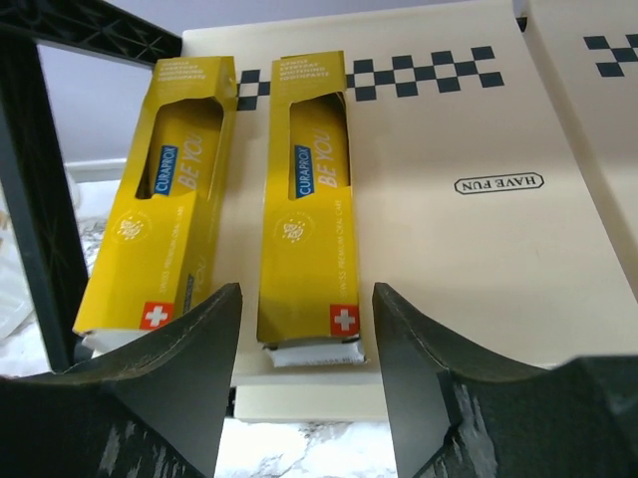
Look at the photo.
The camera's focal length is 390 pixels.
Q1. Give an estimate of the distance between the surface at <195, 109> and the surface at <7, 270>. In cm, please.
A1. 34.0

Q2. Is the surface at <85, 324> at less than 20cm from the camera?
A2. Yes.

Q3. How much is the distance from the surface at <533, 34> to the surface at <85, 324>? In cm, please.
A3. 29.3

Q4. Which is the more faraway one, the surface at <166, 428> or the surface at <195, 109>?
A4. surface at <195, 109>

